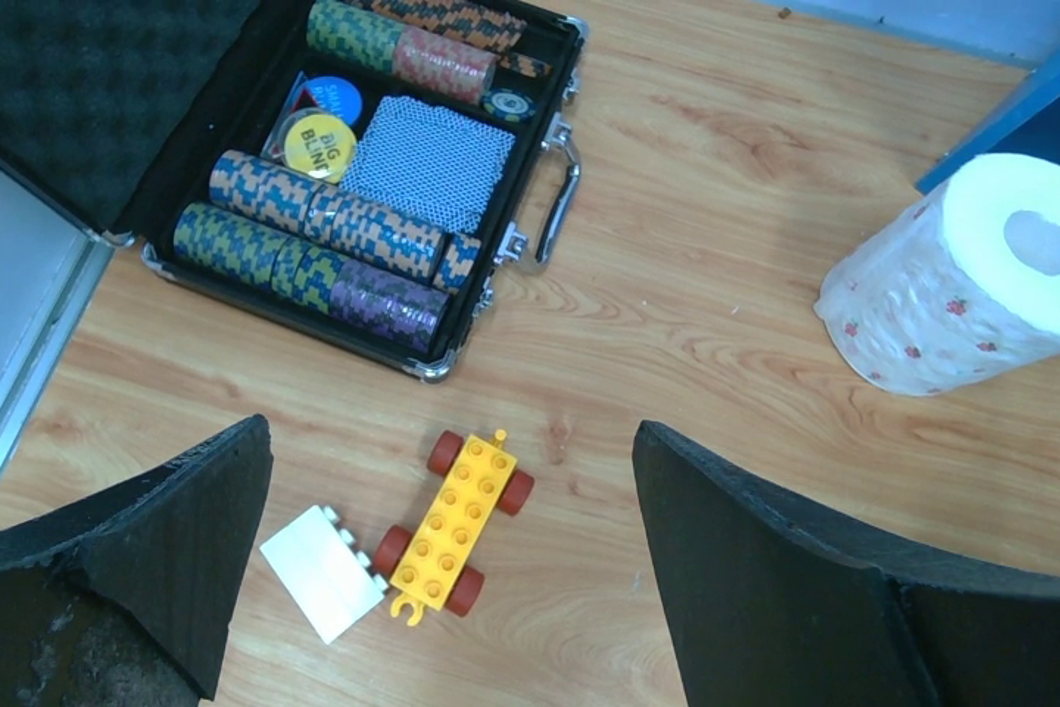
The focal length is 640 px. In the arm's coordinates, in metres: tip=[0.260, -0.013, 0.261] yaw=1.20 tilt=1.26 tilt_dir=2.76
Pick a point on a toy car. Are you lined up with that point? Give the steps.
Toy car: at (455, 523)
Spot straight below the gripper: (436, 534)
Gap right in the image ~ 0.010 m
Gap up in the image ~ 0.006 m
Image right, in the arm's axes = (cos(yaw), sin(yaw)) = (cos(1.20), sin(1.20)) = (0.362, 0.932)
Image up, in the arm's axes = (-sin(yaw), cos(yaw)) = (-0.932, 0.362)
Move = gap right * image right + gap up * image up = 0.010 * (0.362, 0.932) + 0.006 * (-0.932, 0.362) = (-0.002, 0.011) m
Target = tip + move = (0.260, -0.013) + (-0.002, 0.011) = (0.258, -0.002) m
Distance to move = sqrt((-0.002)**2 + 0.011**2) = 0.011 m
Lined up (within 0.02 m)? 0.011 < 0.02, so yes
